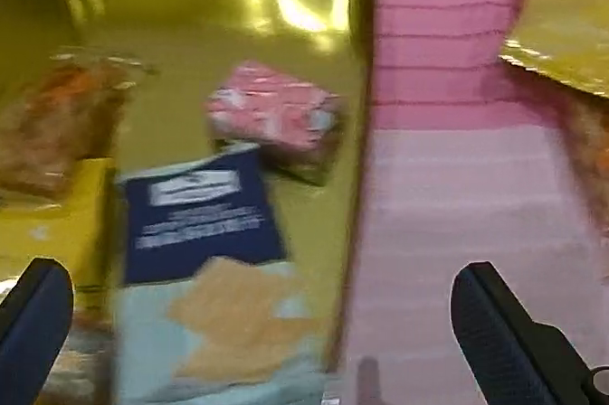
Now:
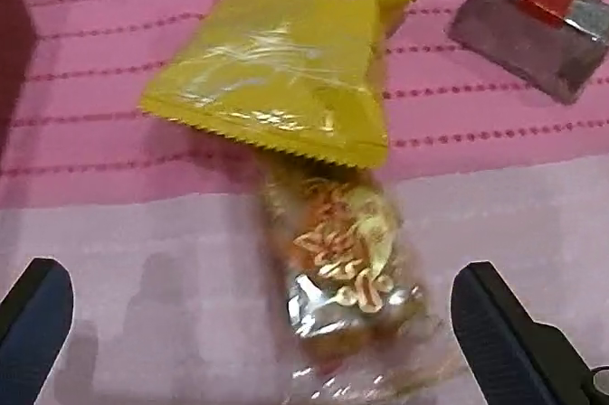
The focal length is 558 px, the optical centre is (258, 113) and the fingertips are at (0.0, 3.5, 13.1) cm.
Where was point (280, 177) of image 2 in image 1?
[588, 113]
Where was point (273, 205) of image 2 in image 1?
[588, 130]
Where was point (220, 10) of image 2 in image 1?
out of view
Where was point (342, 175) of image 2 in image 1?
out of view
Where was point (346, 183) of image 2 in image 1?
out of view
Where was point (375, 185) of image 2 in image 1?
out of view
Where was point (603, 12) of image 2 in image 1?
out of view
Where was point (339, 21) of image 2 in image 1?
out of view
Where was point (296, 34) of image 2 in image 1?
[590, 21]
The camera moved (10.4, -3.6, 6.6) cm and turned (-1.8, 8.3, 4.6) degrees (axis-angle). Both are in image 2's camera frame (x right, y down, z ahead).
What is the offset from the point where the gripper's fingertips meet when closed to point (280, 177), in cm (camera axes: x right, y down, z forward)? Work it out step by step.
In image 1: (588, 113)
Lens distortion: too large to triangulate
Depth by eye: about 16.2 cm
Right of the camera = (x - centre x) * depth / focal length = (280 - 258) * 16.2 / 558 = 0.6 cm
Down from the camera = (y - centre y) * depth / focal length = (177 - 113) * 16.2 / 558 = 1.9 cm
Offset = (right, down, depth) - fingertips = (0.6, 1.9, 16.2) - (0.0, 3.5, 13.1) = (0.6, -1.6, 3.1) cm
If I closed now, would that point be between the fingertips? no
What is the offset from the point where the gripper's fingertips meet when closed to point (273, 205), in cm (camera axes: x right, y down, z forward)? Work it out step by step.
In image 1: (588, 130)
Lens distortion: too large to triangulate
Depth by eye: about 15.8 cm
Right of the camera = (x - centre x) * depth / focal length = (273 - 258) * 15.8 / 558 = 0.4 cm
Down from the camera = (y - centre y) * depth / focal length = (205 - 113) * 15.8 / 558 = 2.6 cm
Offset = (right, down, depth) - fingertips = (0.4, 2.6, 15.8) - (0.0, 3.5, 13.1) = (0.4, -0.9, 2.7) cm
If I closed now, would that point be between the fingertips? no
